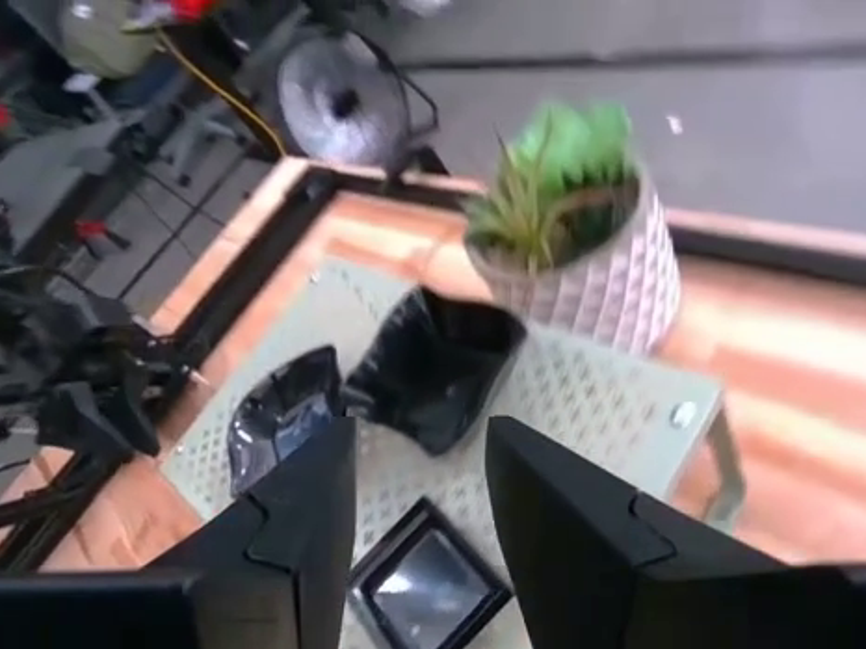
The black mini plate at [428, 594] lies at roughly 27 cm from the camera.
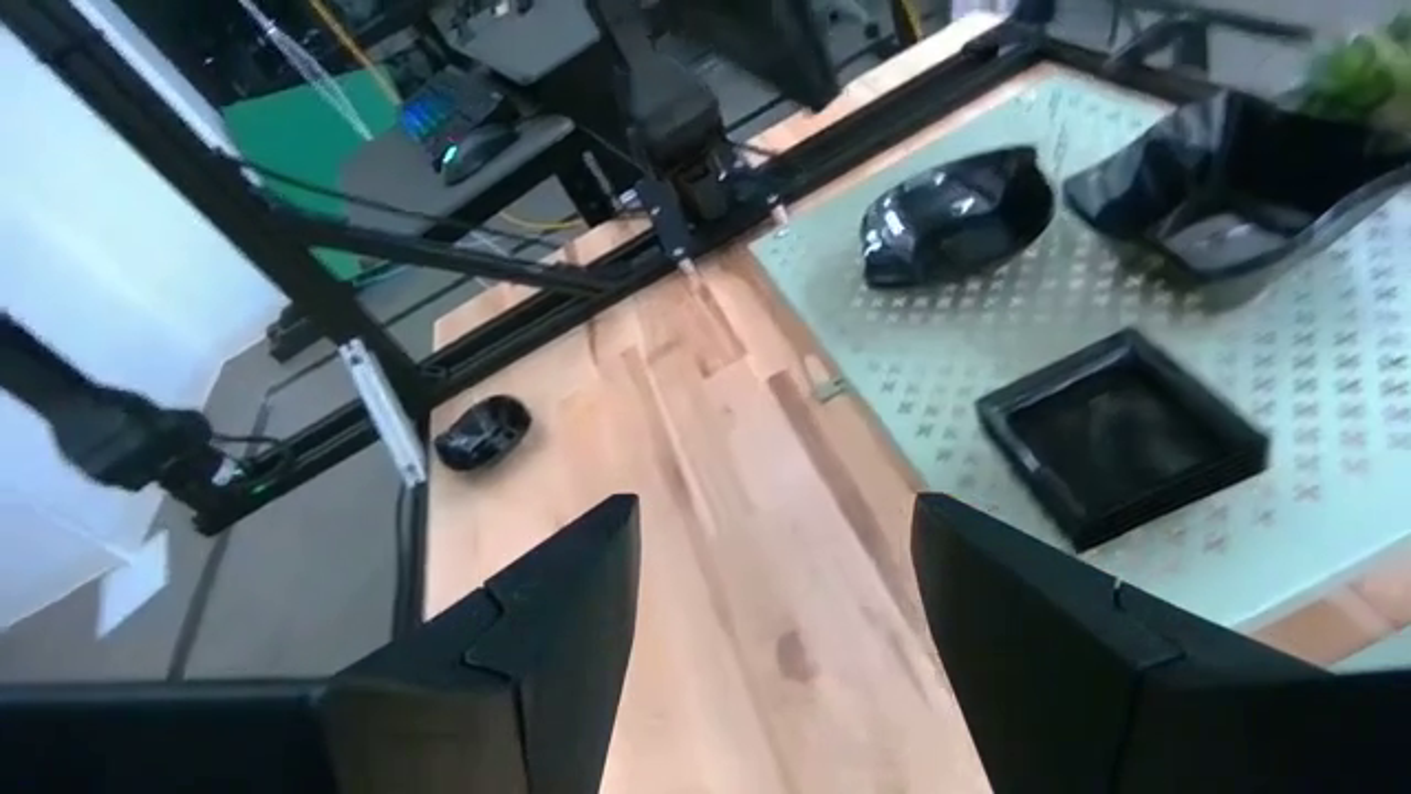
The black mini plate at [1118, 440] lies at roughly 23 cm from the camera.
